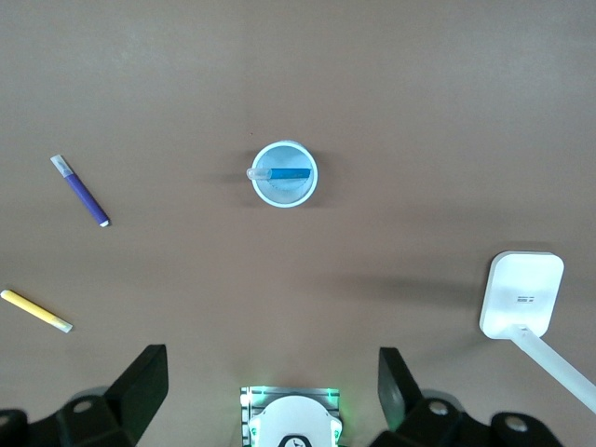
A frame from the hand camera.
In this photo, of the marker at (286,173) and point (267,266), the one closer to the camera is the marker at (286,173).
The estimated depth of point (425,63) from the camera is 53 cm.
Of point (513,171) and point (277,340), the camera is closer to point (513,171).
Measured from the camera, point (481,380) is 70 cm away.
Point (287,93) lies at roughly 55 cm from the camera.
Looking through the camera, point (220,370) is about 70 cm away.
